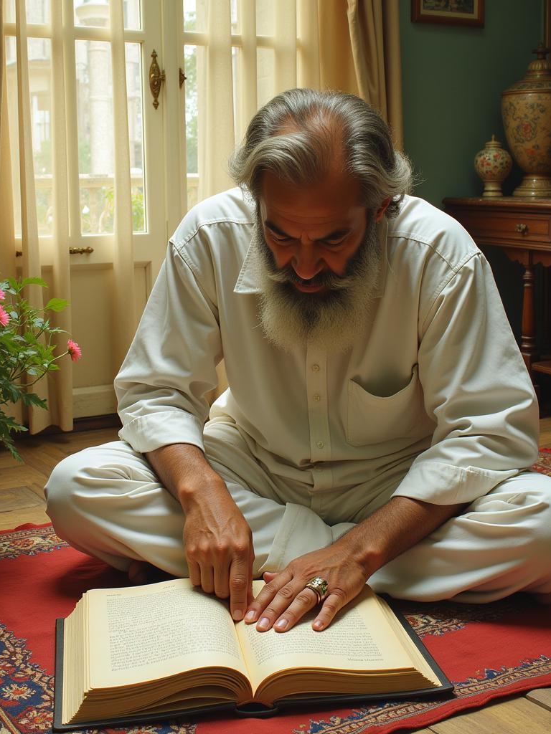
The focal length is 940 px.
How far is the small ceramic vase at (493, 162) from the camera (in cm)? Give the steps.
Opposite edges: (487, 141), (502, 196)
True size ~ 24.3 cm
Apparent size = sqrt((502 - 487)**2 + (196 - 141)**2) = 57 px
Depth = focal length * true size / apparent size = 940 * 24.3 / 57 = 400.7 cm
